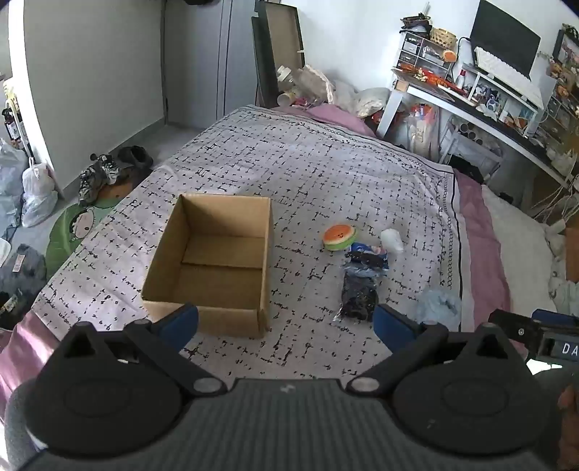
point (165, 274) camera depth ... 36.1 centimetres
range to point (509, 265) ... 53.0 centimetres
range to point (481, 126) ... 66.0 centimetres
front-most of point (190, 23), point (359, 333) ... point (359, 333)
point (261, 354) camera distance ... 34.6 centimetres
point (495, 177) observed depth ... 103.1 centimetres
